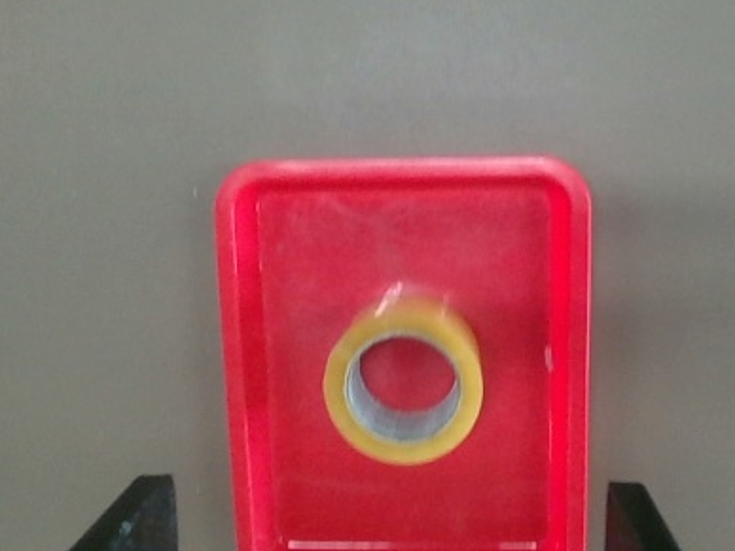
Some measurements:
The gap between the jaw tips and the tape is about 40.6 centimetres.
